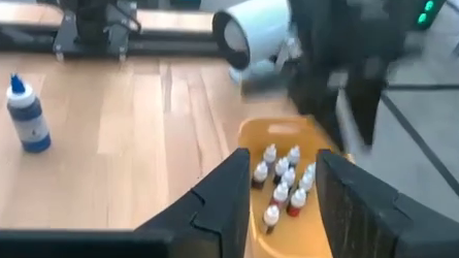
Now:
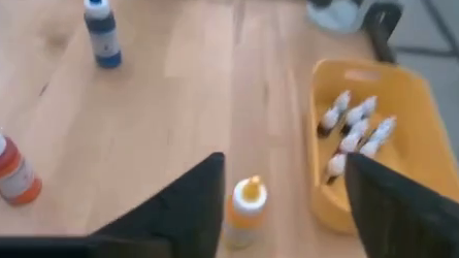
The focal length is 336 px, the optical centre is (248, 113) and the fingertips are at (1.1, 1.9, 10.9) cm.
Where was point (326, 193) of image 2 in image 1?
[262, 245]
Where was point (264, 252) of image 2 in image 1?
out of view
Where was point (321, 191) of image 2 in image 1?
[258, 244]
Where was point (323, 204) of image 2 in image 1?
[263, 256]
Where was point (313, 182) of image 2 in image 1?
[252, 235]
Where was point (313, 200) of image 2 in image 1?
[254, 253]
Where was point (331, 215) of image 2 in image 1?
out of view
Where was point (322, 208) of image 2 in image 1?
out of view
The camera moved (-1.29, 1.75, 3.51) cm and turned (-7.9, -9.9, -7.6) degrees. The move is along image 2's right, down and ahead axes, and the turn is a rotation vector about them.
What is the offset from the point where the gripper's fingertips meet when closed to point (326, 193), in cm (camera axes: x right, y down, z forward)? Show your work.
In image 1: (262, 245)
Lens distortion: small
Corrected for the turn = (262, 245) rotated by (7.9, 9.9, 7.6) degrees = (305, 200)
Shift in x = 305 - 326 = -21 px
Pixels from centre = 305 - 248 = 57 px
Depth = (focal length × move right - pixels from centre × move ahead) / shift = (336 × (-1.29) - 57 × 3.51) / (-21) = (-433.44 - 200.07) / (-21) = -633.51 / (-21) = 30.2 cm
Right of the camera = (x - centre x) × depth / focal length = (326 - 248) × 30.2 / 336 = 7.0 cm
Down from the camera = (y - centre y) × depth / focal length = (193 - 113) × 30.2 / 336 = 7.2 cm
Offset = (right, down, depth) - fingertips = (7.0, 7.2, 30.2) - (1.1, 1.9, 10.9) = (5.9, 5.3, 19.3) cm
Between the fingers? no
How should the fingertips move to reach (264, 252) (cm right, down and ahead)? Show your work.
In image 1: out of view, so can't triangulate
Depth by eye ≈ 33.8 cm
Right of the camera = (x - centre x) × depth / focal length = (264 - 248) × 33.8 / 336 = 1.6 cm
Down from the camera = (y - centre y) × depth / focal length = (252 - 113) × 33.8 / 336 = 14.0 cm
Offset = (right, down, depth) - fingertips = (1.6, 14.0, 33.8) - (1.1, 1.9, 10.9) = (0.5, 12.1, 22.9) cm
Between the fingers? no
